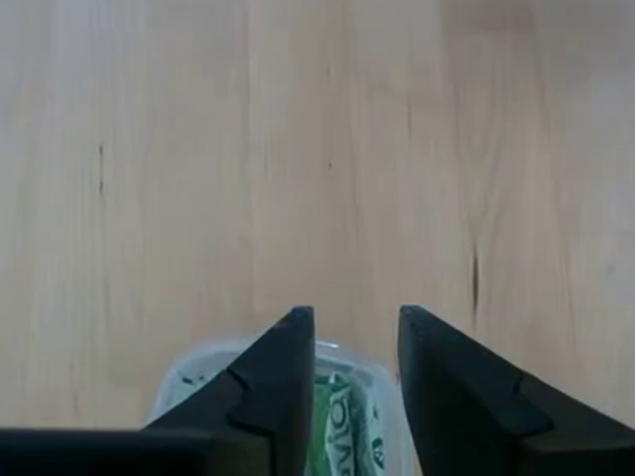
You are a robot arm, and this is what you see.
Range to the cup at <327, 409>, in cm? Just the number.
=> 15.1
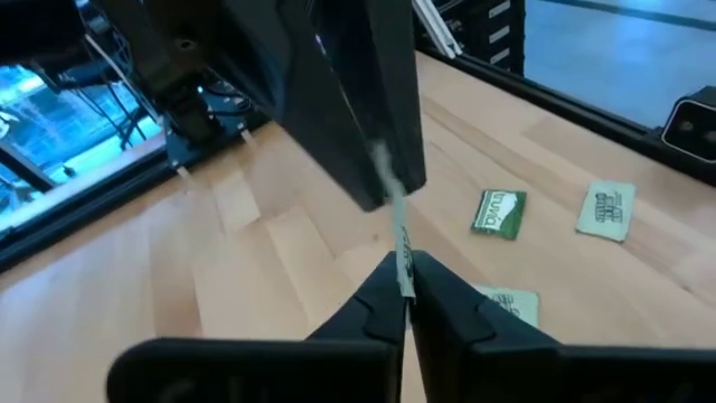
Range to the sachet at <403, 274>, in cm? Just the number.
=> 8.5
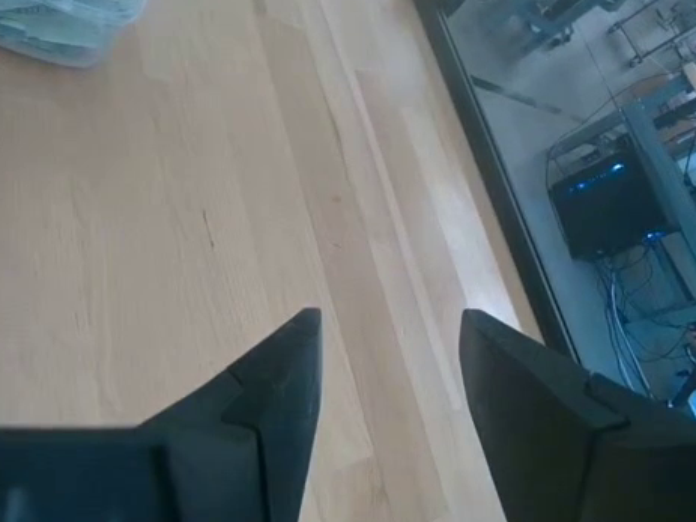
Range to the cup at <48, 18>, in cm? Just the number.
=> 21.3
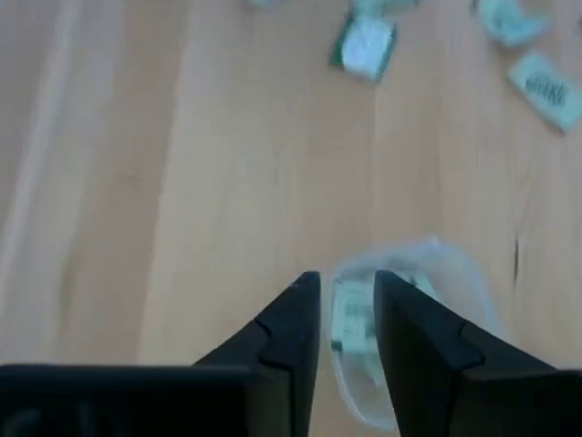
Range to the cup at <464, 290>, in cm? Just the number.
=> 24.1
